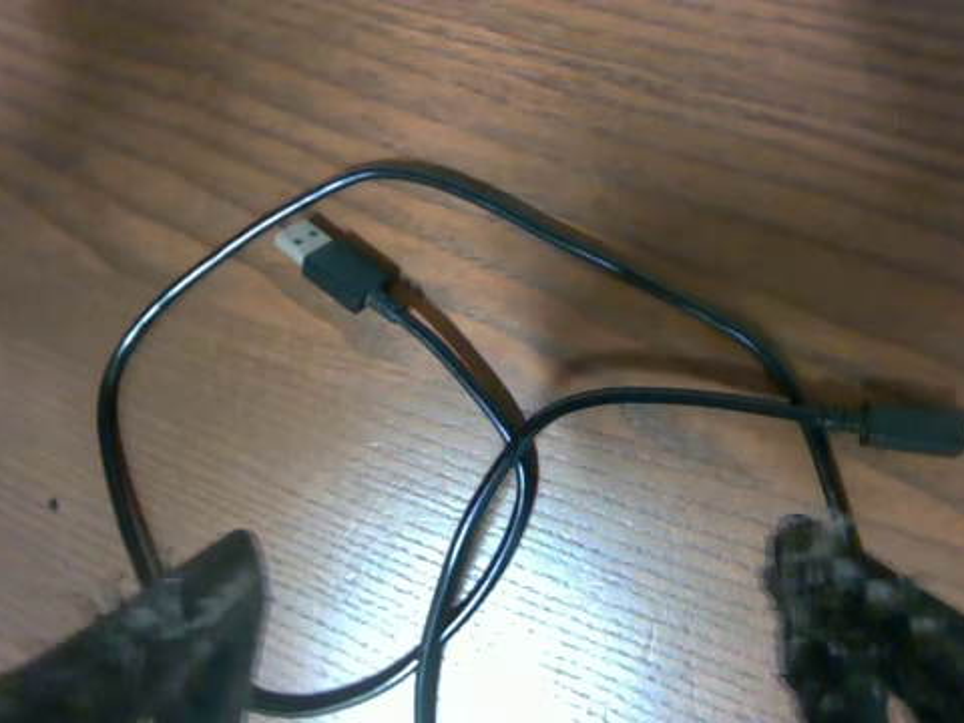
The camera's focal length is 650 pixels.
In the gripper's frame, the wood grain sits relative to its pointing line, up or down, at five centimetres up.
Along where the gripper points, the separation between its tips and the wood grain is ten centimetres.
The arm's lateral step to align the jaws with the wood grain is nine centimetres to the right.
